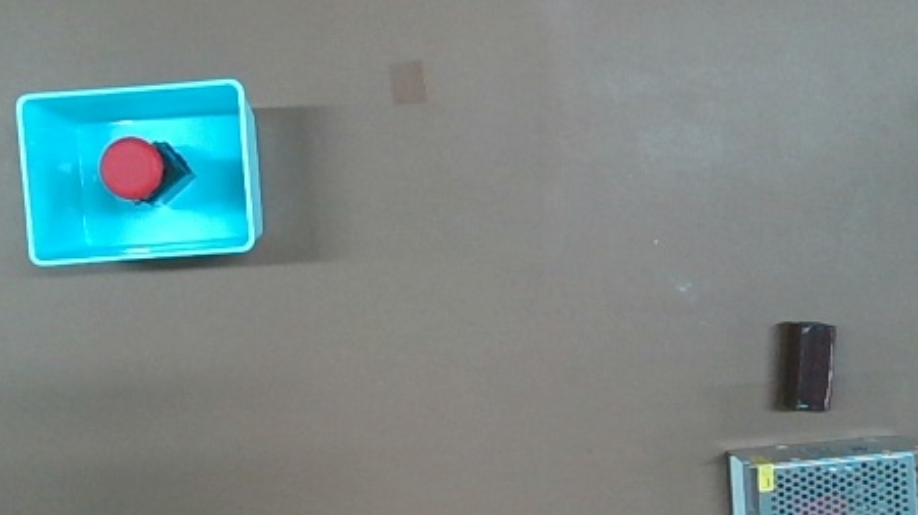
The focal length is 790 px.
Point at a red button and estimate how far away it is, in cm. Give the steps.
Position in the image: (133, 167)
Edges: (110, 146), (155, 190)
Size in the image = sqrt((155 - 110)**2 + (190 - 146)**2) = 63 px
True size ~ 3.7 cm
Depth = focal length * true size / size in the image = 790 * 3.7 / 63 = 46.4 cm
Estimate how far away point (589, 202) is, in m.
0.564
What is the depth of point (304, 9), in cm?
55.9
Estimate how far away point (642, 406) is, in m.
0.572
